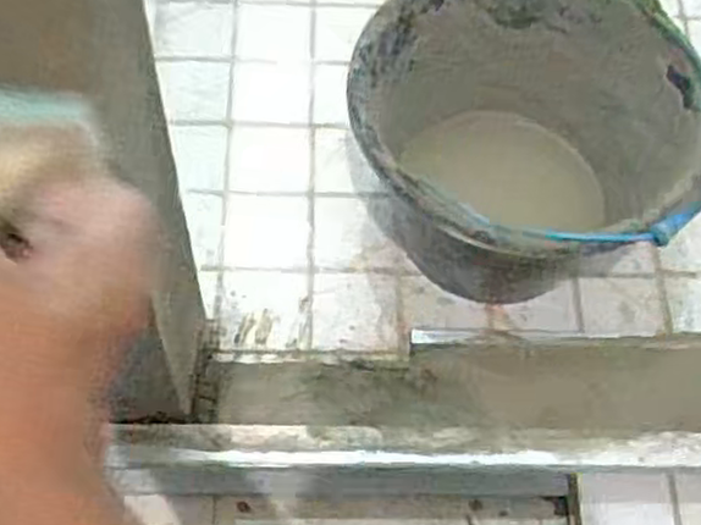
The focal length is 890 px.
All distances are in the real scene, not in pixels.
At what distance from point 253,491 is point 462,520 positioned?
6.96 inches

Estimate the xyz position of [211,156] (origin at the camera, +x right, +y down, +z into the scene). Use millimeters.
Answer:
(-136, -104, 883)

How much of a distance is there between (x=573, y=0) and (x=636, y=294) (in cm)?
27.6

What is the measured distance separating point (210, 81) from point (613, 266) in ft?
1.47

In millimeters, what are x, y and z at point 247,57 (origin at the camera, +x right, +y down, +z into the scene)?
(-109, -215, 948)

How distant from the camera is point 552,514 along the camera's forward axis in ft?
2.41

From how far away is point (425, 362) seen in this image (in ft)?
2.45

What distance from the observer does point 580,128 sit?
755 mm

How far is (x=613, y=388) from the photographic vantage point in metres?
0.75

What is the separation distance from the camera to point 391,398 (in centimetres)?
72.6

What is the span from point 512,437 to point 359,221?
0.878 feet

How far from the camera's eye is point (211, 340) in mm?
786

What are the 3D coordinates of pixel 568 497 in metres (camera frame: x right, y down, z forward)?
(0.184, 0.198, 0.736)

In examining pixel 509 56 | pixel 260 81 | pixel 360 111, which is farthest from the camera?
pixel 260 81

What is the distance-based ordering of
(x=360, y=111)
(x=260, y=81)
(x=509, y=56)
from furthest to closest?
(x=260, y=81) → (x=509, y=56) → (x=360, y=111)

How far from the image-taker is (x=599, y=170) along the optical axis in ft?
2.45

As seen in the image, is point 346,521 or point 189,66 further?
point 189,66

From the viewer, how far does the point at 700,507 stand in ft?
2.38

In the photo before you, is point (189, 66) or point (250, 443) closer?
point (250, 443)

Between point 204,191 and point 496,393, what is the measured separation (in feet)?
1.13

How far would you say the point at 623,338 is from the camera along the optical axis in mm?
763

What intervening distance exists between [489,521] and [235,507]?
0.698 feet

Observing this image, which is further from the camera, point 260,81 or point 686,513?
point 260,81
